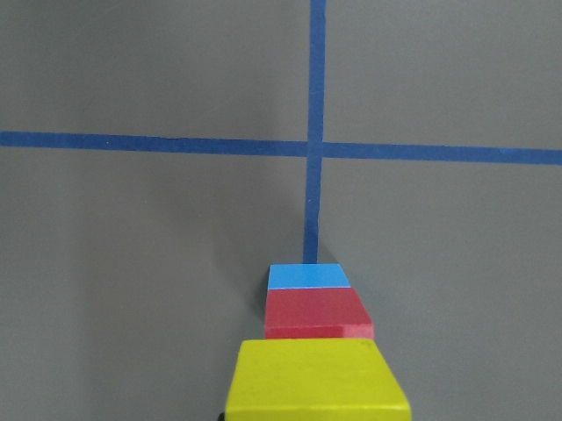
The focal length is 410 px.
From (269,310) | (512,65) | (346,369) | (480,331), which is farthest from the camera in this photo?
(480,331)

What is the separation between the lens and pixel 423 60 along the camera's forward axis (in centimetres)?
25.8

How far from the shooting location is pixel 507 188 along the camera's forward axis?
270mm

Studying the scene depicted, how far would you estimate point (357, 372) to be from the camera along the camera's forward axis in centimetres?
13.4

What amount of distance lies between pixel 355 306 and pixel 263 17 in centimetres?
18.3

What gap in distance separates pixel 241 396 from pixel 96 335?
206 mm

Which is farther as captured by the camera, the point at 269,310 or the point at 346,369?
the point at 269,310

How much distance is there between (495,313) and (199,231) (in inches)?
8.38

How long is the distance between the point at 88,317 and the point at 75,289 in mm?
21

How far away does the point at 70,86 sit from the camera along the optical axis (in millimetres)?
263

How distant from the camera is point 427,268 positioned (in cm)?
27.9

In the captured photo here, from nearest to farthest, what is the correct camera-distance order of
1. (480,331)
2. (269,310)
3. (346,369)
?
(346,369)
(269,310)
(480,331)

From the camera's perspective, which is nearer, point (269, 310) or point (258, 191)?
point (269, 310)

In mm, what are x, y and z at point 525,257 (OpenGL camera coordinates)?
(167, -31, -277)

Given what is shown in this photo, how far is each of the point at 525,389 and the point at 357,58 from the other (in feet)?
0.859

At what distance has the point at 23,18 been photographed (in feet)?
0.840

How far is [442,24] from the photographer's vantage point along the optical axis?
0.255 m

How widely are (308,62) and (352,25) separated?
3.5 cm

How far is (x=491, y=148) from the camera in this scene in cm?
26.6

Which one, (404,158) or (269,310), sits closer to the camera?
(269,310)

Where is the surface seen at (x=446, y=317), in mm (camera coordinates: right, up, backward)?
(116, -74, -285)

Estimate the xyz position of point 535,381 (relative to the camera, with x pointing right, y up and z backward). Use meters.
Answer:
(0.183, -0.121, -0.291)

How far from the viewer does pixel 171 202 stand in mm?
274
